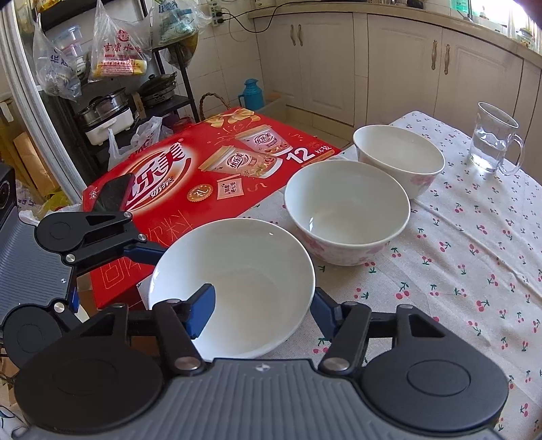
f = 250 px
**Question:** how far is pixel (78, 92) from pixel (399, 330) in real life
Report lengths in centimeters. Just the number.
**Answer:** 114.9

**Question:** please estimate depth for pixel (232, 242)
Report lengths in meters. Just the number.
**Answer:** 0.180

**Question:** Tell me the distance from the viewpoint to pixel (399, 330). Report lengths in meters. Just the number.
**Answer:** 0.070

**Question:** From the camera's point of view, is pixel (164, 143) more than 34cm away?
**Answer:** yes

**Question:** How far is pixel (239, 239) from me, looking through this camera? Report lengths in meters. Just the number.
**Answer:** 0.179

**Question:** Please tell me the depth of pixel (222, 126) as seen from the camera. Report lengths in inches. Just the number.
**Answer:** 19.8

